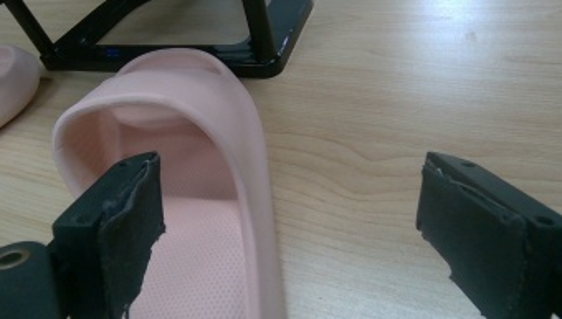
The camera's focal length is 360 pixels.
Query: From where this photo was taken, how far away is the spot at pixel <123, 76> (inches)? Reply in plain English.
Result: From where the picture was taken, the spot at pixel <123, 76> is about 7.6 inches away.
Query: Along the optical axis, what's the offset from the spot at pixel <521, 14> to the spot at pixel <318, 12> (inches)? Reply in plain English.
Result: Measured from the camera, the spot at pixel <318, 12> sits behind the spot at pixel <521, 14> by 2.0 inches.
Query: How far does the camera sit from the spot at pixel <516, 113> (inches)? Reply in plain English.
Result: As far as I can tell, the spot at pixel <516, 113> is 8.7 inches from the camera.
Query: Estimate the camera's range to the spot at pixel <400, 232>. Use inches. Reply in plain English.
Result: The camera depth at the spot at pixel <400, 232> is 7.2 inches.
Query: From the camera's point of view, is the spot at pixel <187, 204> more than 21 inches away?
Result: no
